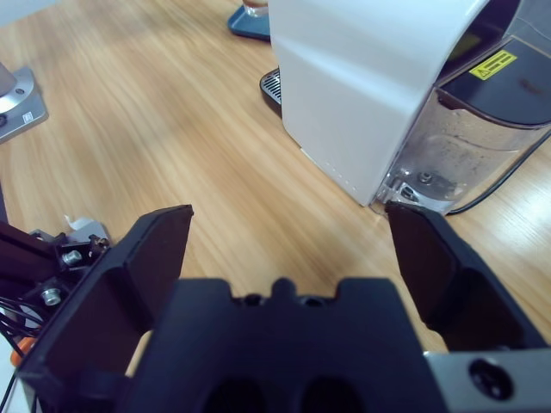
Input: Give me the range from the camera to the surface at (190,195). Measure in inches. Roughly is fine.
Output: Around 13 inches.
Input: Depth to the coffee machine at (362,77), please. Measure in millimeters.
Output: The camera is 207 millimeters from the coffee machine at (362,77).
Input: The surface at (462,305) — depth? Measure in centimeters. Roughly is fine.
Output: Looks like 8 centimeters.
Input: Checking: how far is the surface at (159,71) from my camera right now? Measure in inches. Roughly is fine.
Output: Depth: 18 inches.
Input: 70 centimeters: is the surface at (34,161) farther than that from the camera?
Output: no
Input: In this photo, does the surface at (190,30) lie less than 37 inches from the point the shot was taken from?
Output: yes
